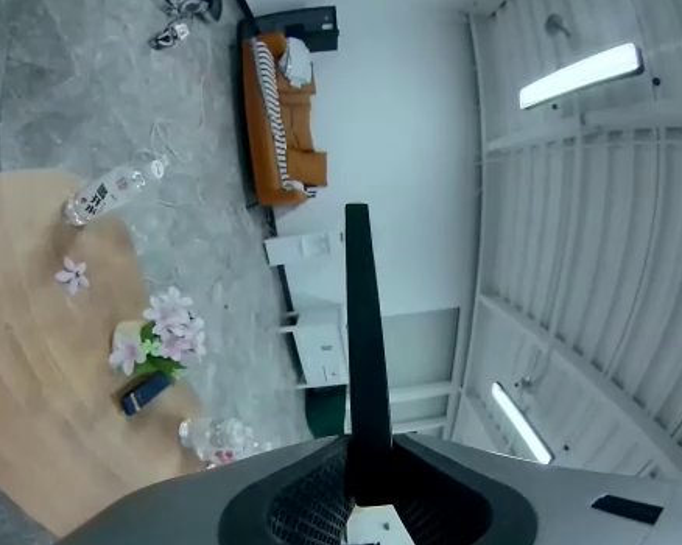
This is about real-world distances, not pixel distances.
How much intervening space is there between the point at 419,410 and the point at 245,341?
12.294ft

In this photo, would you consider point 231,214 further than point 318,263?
No

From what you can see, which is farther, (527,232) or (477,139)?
(477,139)

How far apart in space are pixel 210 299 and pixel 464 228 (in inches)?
116.55

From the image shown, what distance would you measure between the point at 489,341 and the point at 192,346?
12.170 ft

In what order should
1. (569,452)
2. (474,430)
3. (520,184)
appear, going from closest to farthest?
1. (569,452)
2. (520,184)
3. (474,430)

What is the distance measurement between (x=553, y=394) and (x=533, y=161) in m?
2.465

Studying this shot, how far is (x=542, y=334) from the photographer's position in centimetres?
179.9

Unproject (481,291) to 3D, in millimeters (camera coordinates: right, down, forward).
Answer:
(1972, 217, 2965)

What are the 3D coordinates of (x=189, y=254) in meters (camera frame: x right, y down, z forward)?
(-0.903, -0.133, 1.320)

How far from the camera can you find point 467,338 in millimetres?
3359

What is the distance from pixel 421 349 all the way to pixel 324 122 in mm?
3455

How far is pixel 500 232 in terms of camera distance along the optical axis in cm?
267.8

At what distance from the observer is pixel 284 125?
2.324 m

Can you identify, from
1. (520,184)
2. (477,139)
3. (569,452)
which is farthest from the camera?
(477,139)

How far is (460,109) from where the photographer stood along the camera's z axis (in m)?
2.473

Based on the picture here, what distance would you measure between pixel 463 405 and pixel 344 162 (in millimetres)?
4397

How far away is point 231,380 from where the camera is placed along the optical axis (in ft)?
4.925

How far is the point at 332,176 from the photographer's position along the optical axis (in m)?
2.745

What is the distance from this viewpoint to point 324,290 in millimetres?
3116

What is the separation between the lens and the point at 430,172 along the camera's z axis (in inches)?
106.69

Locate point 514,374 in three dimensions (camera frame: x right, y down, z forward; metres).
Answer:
(2.230, 1.240, 2.345)
